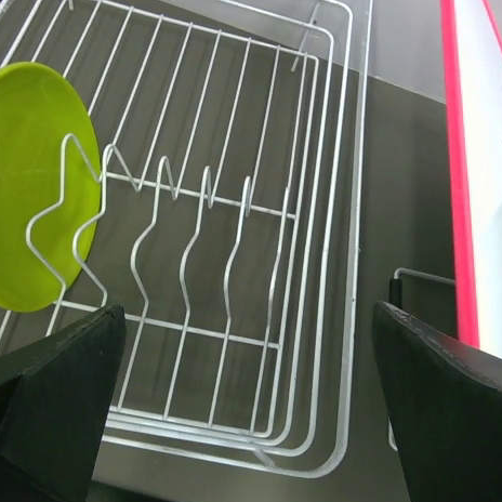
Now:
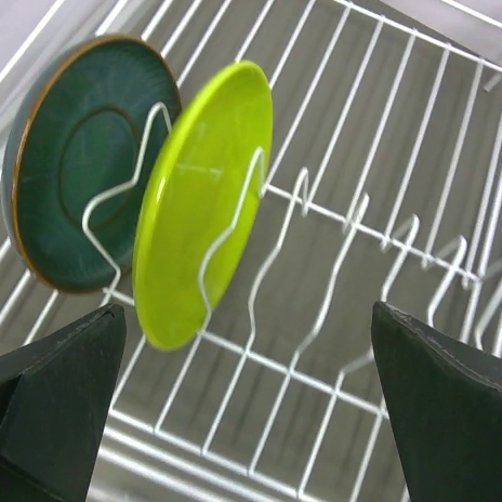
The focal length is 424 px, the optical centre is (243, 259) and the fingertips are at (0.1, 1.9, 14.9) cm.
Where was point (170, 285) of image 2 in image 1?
[17, 264]
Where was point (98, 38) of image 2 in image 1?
out of view
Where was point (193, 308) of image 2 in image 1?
[49, 284]
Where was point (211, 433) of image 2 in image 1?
[122, 393]
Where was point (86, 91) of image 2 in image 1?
out of view
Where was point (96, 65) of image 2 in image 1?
out of view
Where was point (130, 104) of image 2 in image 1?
out of view
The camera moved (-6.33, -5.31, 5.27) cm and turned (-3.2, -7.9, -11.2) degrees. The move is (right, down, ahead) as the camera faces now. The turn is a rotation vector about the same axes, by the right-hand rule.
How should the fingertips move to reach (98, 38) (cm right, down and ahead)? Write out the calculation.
Same point in image 1: out of view, so can't triangulate
Estimated depth ≈ 18.7 cm
Right of the camera ≈ -6.5 cm
Down from the camera ≈ -9.9 cm
Offset = (right, down, depth) − fingertips = (-6.5, -9.9, 18.7) − (0.1, 1.9, 14.9) = (-6.6, -11.8, 3.8) cm
Between the fingers? no
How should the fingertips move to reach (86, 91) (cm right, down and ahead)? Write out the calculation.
Same point in image 1: out of view, so can't triangulate
Estimated depth ≈ 19.5 cm
Right of the camera = (x − centre x) × depth / focal length = (86 − 243) × 19.5 / 424 = -7.2 cm
Down from the camera = (y − centre y) × depth / focal length = (91 − 259) × 19.5 / 424 = -7.7 cm
Offset = (right, down, depth) − fingertips = (-7.2, -7.7, 19.5) − (0.1, 1.9, 14.9) = (-7.3, -9.6, 4.6) cm
Between the fingers? no
